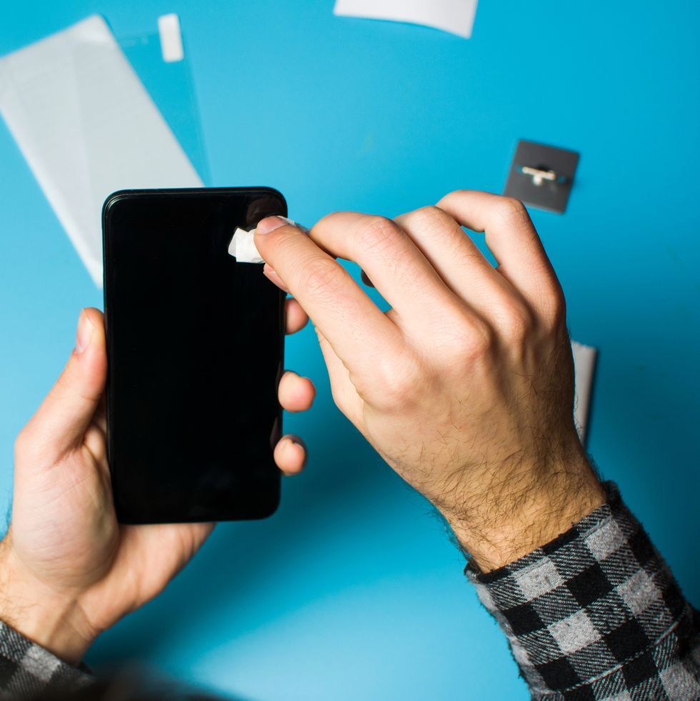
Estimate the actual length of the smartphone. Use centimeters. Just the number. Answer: 14.2
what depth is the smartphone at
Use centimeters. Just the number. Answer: 44.6
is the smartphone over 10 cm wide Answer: nope
